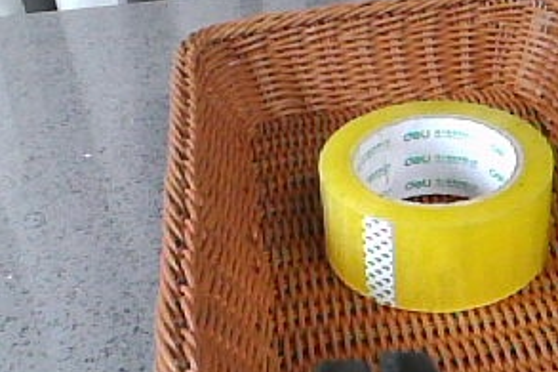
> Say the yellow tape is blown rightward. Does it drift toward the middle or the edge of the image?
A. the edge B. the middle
A.
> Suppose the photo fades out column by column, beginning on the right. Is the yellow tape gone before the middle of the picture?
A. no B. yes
B.
